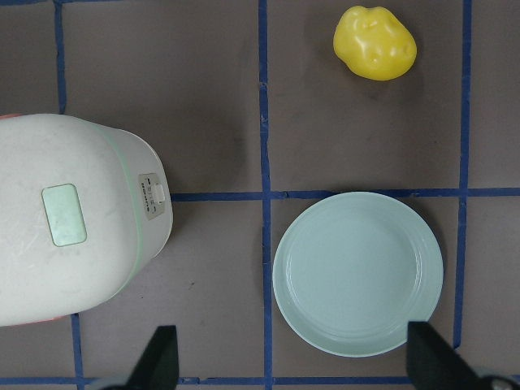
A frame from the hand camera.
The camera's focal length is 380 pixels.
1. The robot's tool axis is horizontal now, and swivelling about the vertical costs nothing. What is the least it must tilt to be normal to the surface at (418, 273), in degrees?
73°
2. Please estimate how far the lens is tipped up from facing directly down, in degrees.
6°
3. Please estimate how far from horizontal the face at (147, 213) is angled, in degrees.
87°
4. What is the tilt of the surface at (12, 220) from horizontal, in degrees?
2°
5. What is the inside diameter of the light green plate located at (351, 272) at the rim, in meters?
0.191 m
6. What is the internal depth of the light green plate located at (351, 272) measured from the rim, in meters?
0.014 m
